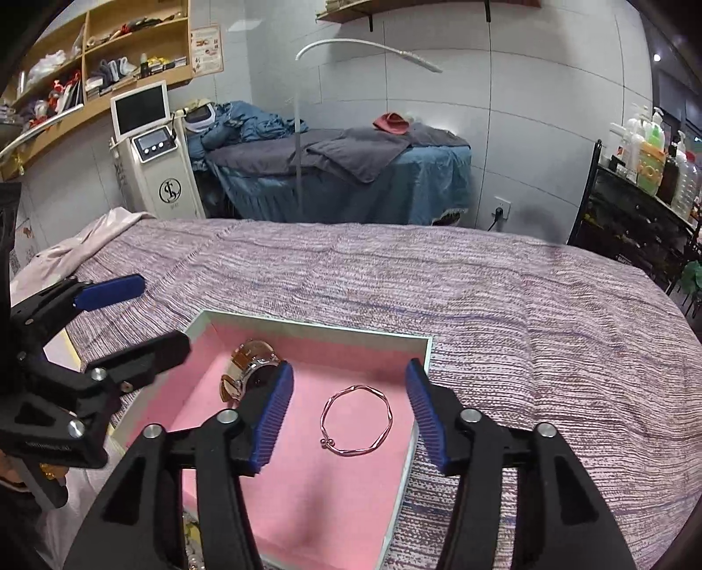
Check whether the treatment bed at (x=351, y=176) lies at a greater depth than the wristwatch at (x=250, y=373). -> Yes.
What's the range from the camera to the purple cover at (x=483, y=298)? Reply in plain English. -> Relative to the camera, the purple cover at (x=483, y=298) sits at a depth of 23.3 centimetres.
What's the distance from my viewpoint to the white machine at (x=154, y=162)? Reply in plain English. -> Seen from the camera, the white machine at (x=154, y=162) lies at a depth of 98.0 centimetres.
How far is the treatment bed at (x=351, y=176) to the wristwatch at (x=250, y=373)? Reply in plain English. -> The straight-line distance between the treatment bed at (x=351, y=176) and the wristwatch at (x=250, y=373) is 70.0 centimetres.
Guess how far the spot at pixel (x=250, y=159) is from the lens. Reply in plain English. -> From the lens, the spot at pixel (x=250, y=159) is about 113.8 centimetres away.
How far away does the spot at pixel (x=209, y=154) sit from the point where this was shot? Reply in plain English. -> Looking through the camera, the spot at pixel (x=209, y=154) is about 147.5 centimetres away.
In this picture, how far from the camera is the spot at pixel (x=302, y=114)? Reply in plain English. -> From where the picture was taken, the spot at pixel (x=302, y=114) is about 171.0 centimetres away.
